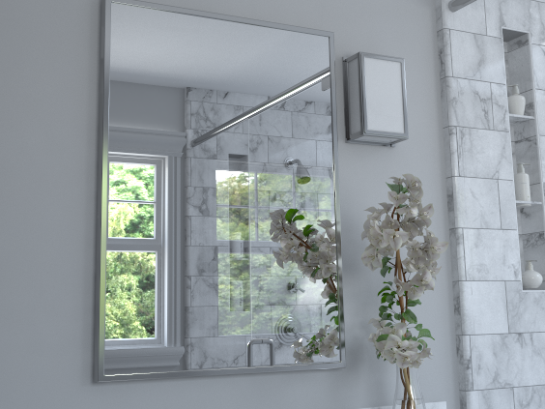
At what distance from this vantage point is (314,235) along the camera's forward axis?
2414 millimetres

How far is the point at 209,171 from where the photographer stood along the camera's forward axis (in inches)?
90.4

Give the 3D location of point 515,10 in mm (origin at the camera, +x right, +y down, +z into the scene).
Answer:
(1862, -1486, 6416)

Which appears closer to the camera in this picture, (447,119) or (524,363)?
(447,119)

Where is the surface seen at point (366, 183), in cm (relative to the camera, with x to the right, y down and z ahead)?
(28, -6, 255)

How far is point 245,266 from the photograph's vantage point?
7.56 ft

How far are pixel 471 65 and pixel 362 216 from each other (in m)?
4.24

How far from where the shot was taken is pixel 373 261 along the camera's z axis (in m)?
2.27

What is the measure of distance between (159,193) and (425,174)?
34.7 inches

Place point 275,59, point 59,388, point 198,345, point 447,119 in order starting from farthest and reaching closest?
point 447,119 > point 275,59 > point 198,345 > point 59,388

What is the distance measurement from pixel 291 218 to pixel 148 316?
0.49m

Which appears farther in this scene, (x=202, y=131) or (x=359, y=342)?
(x=359, y=342)

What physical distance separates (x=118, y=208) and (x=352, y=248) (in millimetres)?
707

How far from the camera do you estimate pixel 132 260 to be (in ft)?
7.12

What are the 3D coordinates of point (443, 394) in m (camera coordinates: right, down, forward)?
(0.51, 0.56, 2.57)

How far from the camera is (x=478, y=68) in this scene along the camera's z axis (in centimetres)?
637

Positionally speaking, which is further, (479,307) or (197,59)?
(479,307)

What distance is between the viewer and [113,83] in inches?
86.9

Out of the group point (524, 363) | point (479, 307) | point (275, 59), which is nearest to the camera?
point (275, 59)

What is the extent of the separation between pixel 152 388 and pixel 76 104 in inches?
28.9

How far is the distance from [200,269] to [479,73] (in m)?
4.59

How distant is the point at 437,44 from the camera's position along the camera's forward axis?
2748 millimetres

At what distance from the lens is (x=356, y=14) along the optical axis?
2617mm
